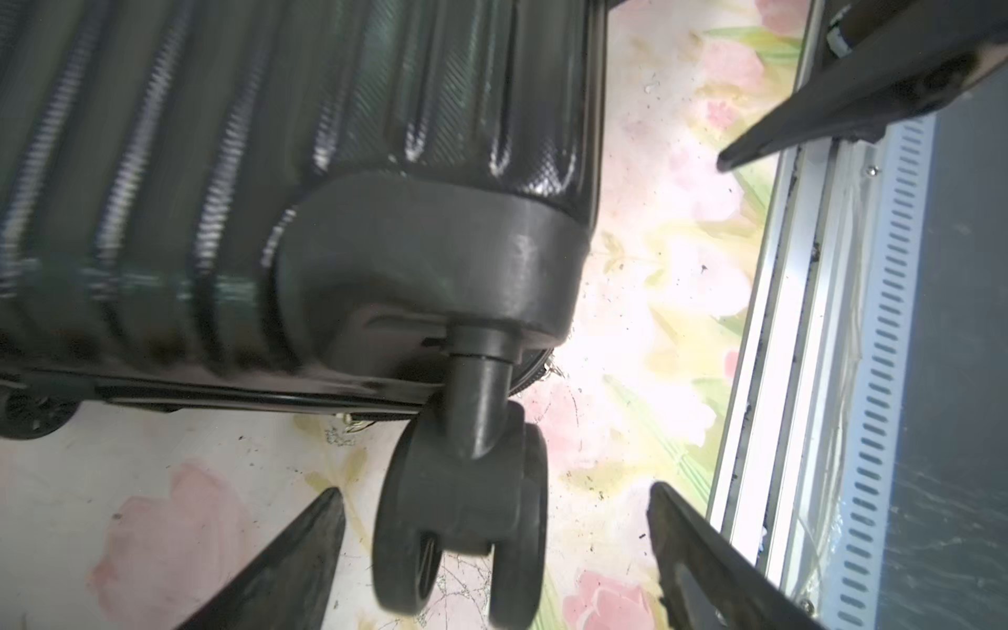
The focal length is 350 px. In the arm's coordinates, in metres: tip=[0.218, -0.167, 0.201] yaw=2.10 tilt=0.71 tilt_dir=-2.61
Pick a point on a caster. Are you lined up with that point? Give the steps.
Caster: at (407, 549)
Where the gripper would land, going straight down: (500, 508)
Gap right in the image ≈ -0.020 m
Gap up in the image ≈ -0.002 m
Image right, in the arm's axes = (cos(yaw), sin(yaw)) = (cos(2.10), sin(2.10)) = (-0.505, 0.863)
Image up, in the arm's axes = (-sin(yaw), cos(yaw)) = (-0.863, -0.505)
Move = gap right · image right + gap up · image up = -0.020 · (-0.505, 0.863) + (-0.002) · (-0.863, -0.505) = (0.012, -0.016) m
Goal = tip + move = (0.218, -0.167) + (0.012, -0.016) = (0.230, -0.183) m
Length of the move = √(0.012² + (-0.016)²) = 0.02000 m
Lined up (within 0.02 m)? 0.02000 ≥ 0.02, so no
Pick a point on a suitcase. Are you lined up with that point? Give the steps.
Suitcase: at (299, 187)
Where the gripper would land, going straight down: (500, 508)
Gap right in the image ≈ -0.044 m
Gap up in the image ≈ 0.070 m
Image right, in the arm's axes = (cos(yaw), sin(yaw)) = (cos(2.10), sin(2.10)) = (-0.505, 0.863)
Image up, in the arm's axes = (-sin(yaw), cos(yaw)) = (-0.863, -0.505)
Move = gap right · image right + gap up · image up = -0.044 · (-0.505, 0.863) + 0.070 · (-0.863, -0.505) = (-0.038, -0.073) m
Goal = tip + move = (0.218, -0.167) + (-0.038, -0.073) = (0.180, -0.240) m
Length of the move = √((-0.038)² + (-0.073)²) = 0.082 m
Lined up (within 0.02 m)? 0.082 ≥ 0.02, so no
